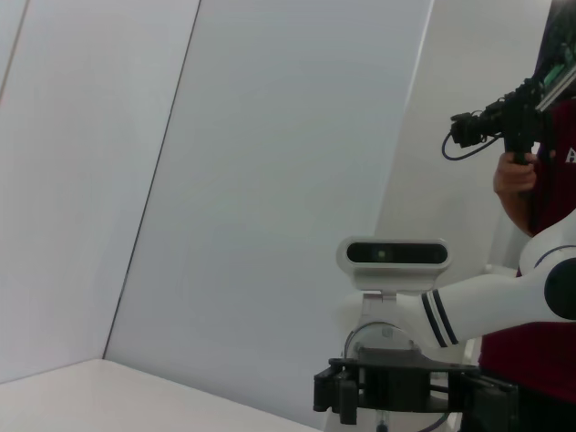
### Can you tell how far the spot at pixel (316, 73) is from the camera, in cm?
approximately 93.9 cm

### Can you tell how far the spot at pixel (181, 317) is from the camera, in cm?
approximately 93.5 cm

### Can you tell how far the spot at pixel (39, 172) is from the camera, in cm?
approximately 66.3 cm

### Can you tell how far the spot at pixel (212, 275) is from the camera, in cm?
approximately 93.3 cm

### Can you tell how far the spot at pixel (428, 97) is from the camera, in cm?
approximately 201.5 cm

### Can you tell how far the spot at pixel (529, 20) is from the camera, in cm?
approximately 197.9 cm

